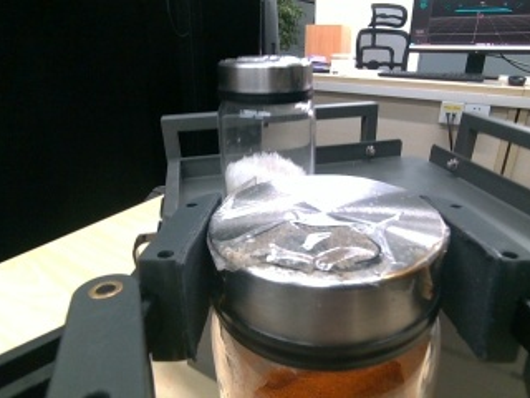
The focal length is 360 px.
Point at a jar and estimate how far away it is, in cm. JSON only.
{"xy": [328, 242], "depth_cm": 7.6}
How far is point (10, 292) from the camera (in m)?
0.340
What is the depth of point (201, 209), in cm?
9.3
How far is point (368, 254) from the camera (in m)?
0.072
